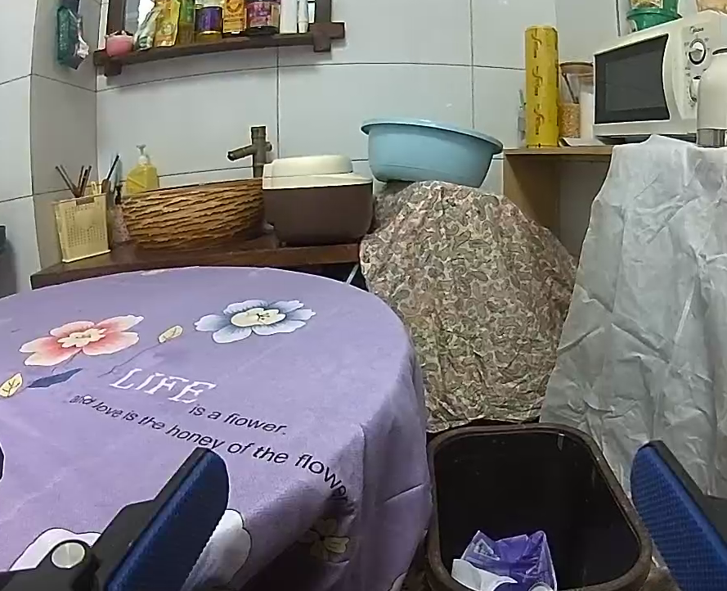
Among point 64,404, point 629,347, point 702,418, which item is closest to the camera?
point 64,404

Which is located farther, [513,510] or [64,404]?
[513,510]

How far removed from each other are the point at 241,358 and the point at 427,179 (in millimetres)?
790

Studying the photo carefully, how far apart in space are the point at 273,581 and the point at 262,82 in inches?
54.94

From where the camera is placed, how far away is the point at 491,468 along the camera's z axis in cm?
61.0

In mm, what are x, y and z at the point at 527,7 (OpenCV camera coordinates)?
(505, -951, 1390)

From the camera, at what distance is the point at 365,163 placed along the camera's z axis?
148.3cm

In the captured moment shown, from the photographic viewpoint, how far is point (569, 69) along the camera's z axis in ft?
4.002

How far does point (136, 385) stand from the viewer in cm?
40.2

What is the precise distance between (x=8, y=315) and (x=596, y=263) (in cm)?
102.9

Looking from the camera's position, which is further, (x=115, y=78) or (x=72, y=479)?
(x=115, y=78)

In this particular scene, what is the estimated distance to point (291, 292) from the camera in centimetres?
66.8

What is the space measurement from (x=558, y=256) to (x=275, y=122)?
896 millimetres

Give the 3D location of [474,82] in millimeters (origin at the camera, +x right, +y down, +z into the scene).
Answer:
(332, -670, 1446)

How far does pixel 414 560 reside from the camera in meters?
0.396

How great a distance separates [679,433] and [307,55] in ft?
4.483

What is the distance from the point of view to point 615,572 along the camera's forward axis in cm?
40.5

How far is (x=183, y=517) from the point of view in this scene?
94mm

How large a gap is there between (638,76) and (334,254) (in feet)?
2.537

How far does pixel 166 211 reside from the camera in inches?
41.34

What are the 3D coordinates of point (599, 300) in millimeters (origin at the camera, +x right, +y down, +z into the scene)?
(439, 7, 870)

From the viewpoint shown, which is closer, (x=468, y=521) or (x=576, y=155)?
(x=468, y=521)

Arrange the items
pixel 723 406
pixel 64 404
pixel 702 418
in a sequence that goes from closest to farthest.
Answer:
pixel 64 404, pixel 723 406, pixel 702 418
